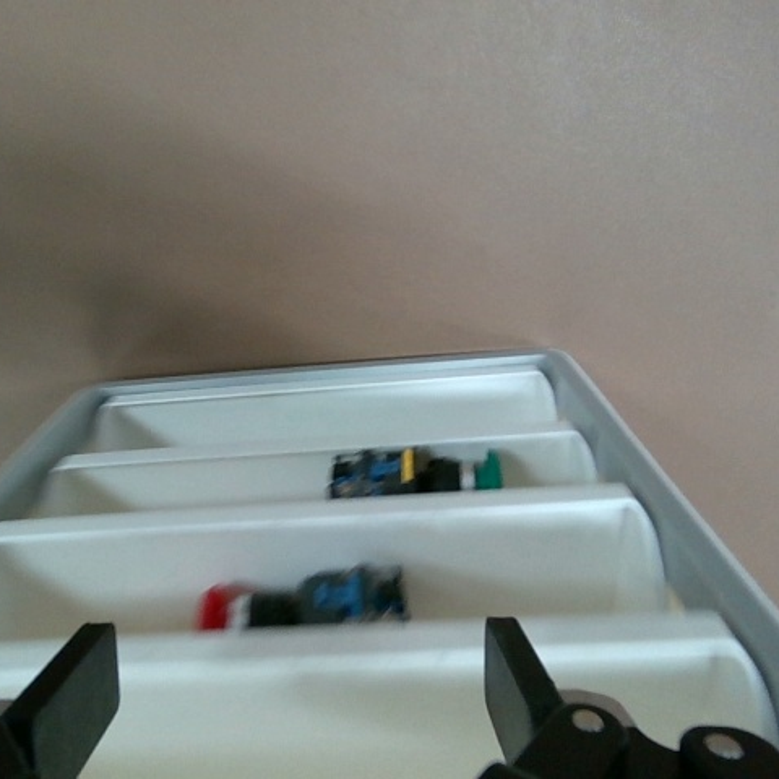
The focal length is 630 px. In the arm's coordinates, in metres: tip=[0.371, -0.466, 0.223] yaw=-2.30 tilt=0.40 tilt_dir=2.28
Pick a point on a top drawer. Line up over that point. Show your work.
Top drawer: at (307, 688)
Spot straight below the gripper: (345, 323)
Gap right in the picture ≈ 0.000 m
Gap up in the picture ≈ -0.018 m
Picture right, in the arm's axes = (cos(yaw), sin(yaw)) = (cos(-2.30), sin(-2.30)) = (-0.666, -0.746)
Picture up, in the arm's axes = (-sin(yaw), cos(yaw)) = (0.746, -0.666)
Move = gap right * picture right + gap up * picture up = 0.000 * (-0.666, -0.746) + (-0.018) * (0.746, -0.666) = (-0.013, 0.012) m
New position = tip + move = (0.371, -0.466) + (-0.013, 0.012) = (0.358, -0.454) m
Distance to move = sqrt((-0.013)^2 + 0.012^2) = 0.018 m
Lined up already (within 0.02 m)? 0.018 < 0.02, so yes
